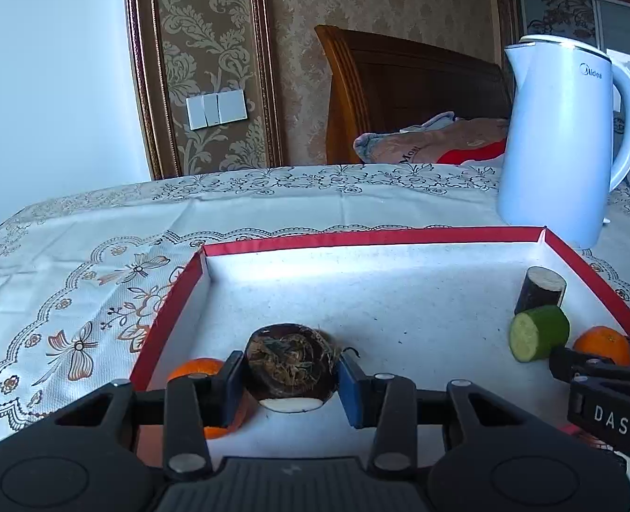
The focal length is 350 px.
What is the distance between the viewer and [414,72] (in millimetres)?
1340

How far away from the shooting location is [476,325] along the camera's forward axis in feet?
0.750

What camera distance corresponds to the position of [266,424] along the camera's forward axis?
17.1cm

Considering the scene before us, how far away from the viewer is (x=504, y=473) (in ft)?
0.166

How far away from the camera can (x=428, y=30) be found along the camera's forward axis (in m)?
1.489

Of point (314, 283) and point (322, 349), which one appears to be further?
point (314, 283)

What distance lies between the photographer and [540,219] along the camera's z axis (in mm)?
341

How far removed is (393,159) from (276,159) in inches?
14.52

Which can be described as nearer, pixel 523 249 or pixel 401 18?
pixel 523 249

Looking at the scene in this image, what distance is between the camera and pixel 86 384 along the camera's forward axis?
0.190 metres

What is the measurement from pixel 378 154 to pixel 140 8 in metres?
0.826

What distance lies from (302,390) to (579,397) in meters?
0.126

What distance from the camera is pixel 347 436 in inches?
6.43

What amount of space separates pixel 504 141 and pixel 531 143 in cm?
126.1

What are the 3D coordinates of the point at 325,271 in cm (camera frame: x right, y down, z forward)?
(0.8, 1.3, 29.0)

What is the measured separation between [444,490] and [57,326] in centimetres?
31.9

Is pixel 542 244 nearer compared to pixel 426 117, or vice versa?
pixel 542 244

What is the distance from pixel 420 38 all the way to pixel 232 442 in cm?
186.4

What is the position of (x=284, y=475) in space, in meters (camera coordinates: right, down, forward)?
(-0.005, 0.039, 0.054)

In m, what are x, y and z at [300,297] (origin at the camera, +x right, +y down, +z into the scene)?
(-0.011, 0.032, 0.269)

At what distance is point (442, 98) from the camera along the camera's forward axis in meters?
1.498

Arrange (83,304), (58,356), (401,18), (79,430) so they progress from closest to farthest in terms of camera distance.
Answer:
(79,430)
(58,356)
(83,304)
(401,18)

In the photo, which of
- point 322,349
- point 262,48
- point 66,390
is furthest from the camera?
point 262,48
